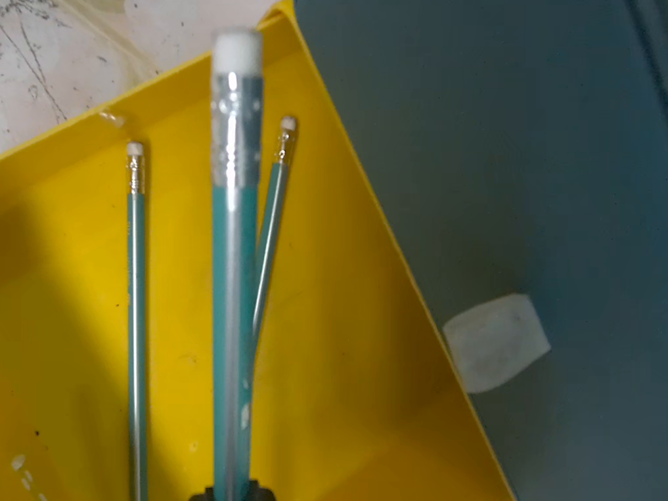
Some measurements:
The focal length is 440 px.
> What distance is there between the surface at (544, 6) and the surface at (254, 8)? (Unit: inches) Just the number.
6.1
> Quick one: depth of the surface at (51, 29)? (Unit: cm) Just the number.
15.7
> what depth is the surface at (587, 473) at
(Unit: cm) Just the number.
13.3
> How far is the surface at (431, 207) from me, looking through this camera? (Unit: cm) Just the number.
12.3
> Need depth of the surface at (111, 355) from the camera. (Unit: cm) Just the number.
16.8
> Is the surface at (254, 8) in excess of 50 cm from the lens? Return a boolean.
false
